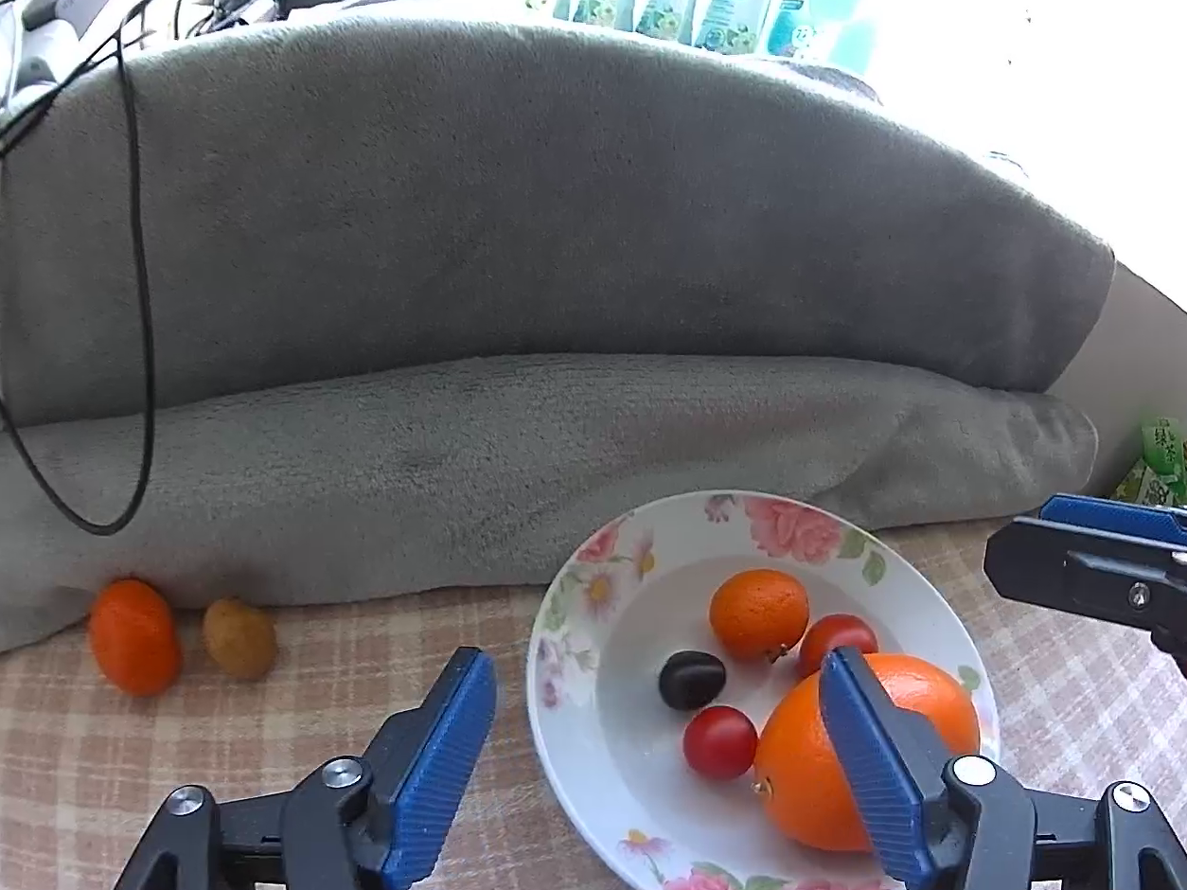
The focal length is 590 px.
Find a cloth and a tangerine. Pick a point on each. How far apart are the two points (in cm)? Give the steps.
Cloth: pixel (387, 483), depth: about 18.2 cm
Tangerine: pixel (761, 611), depth: about 20.4 cm
Difference in the image plane: about 13.6 cm
Depth difference = 20.4 - 18.2 = 2.2 cm
Distance = sqrt(difference in the image plane^2 + depth difference^2) = sqrt(13.6^2 + 2.2^2) = 13.8 cm
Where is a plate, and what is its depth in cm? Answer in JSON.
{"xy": [698, 845], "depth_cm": 15.7}
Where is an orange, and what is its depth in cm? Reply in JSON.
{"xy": [798, 774], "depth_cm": 15.0}
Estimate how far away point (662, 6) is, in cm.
41.6
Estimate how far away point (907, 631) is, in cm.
22.9
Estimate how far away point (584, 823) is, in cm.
14.0
